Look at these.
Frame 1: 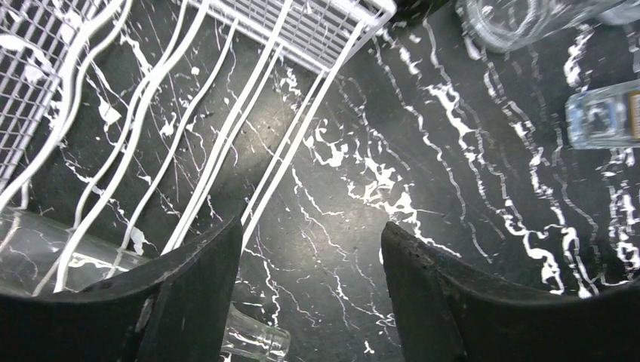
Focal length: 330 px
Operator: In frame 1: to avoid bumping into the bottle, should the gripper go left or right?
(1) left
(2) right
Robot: (1) left
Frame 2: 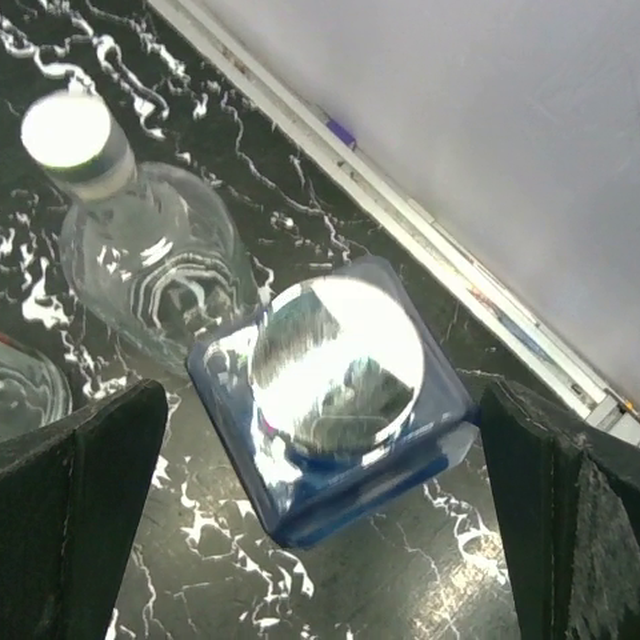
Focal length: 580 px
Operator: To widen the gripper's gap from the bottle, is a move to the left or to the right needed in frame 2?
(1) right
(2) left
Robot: (1) right
